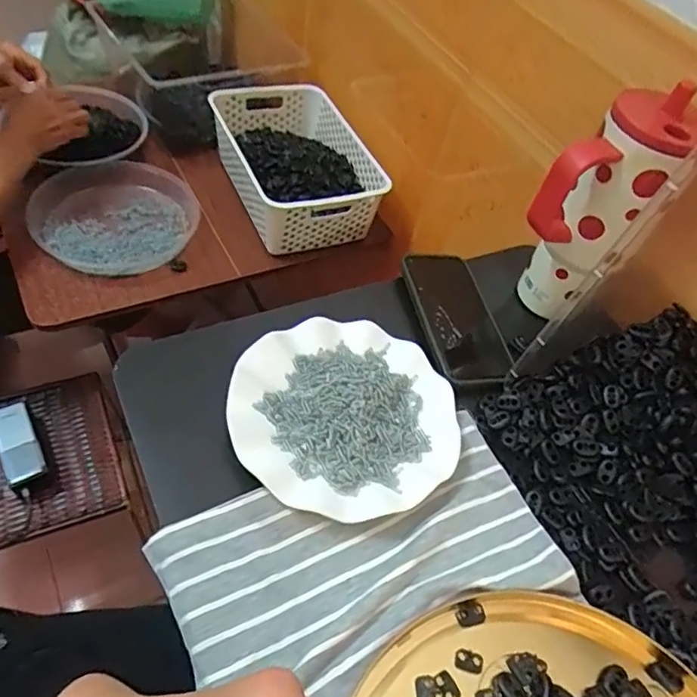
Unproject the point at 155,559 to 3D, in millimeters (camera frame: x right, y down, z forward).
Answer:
(-133, 146, 385)

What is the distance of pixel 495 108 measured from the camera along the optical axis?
0.69 m

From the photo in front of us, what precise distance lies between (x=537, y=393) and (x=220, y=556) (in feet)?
0.96

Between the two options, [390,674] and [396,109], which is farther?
[396,109]

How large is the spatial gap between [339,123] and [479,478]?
76.1 cm

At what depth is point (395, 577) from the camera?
1.287 ft

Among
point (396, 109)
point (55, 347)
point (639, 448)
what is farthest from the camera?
point (55, 347)

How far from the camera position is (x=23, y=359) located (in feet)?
3.42

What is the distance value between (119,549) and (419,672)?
75.7cm

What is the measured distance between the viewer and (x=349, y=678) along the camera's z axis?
14.00 inches

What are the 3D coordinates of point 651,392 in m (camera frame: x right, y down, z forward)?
(0.263, 0.038, 0.485)

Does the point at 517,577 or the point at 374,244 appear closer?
the point at 517,577

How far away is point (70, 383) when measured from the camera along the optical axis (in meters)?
0.93

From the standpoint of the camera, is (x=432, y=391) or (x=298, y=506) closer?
(x=298, y=506)

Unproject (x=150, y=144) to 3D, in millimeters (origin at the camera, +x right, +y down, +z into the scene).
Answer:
(-370, -383, 1046)

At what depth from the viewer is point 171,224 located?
88.2cm

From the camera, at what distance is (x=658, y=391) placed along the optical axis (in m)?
0.48

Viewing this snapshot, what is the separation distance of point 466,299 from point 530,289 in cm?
7.6

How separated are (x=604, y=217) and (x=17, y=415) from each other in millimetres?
829

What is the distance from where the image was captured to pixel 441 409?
0.47 meters

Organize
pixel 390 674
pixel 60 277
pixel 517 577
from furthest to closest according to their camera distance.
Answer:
pixel 60 277, pixel 517 577, pixel 390 674

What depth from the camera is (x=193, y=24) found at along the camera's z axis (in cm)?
130.5

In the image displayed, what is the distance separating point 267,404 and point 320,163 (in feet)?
1.90
